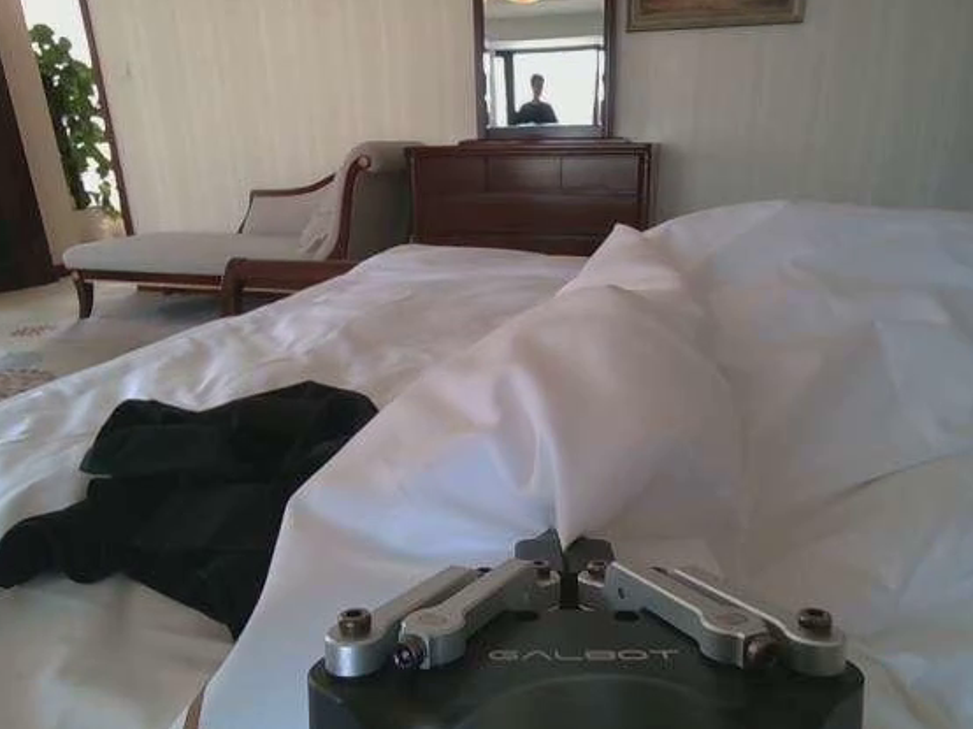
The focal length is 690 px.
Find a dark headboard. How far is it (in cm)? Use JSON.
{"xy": [547, 195], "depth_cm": 312.4}
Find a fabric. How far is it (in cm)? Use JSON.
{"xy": [153, 252], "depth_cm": 352.2}
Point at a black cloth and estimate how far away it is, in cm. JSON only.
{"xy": [180, 512], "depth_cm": 49.6}
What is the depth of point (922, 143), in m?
3.088
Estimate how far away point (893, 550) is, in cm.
36.3
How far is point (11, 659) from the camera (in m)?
0.393
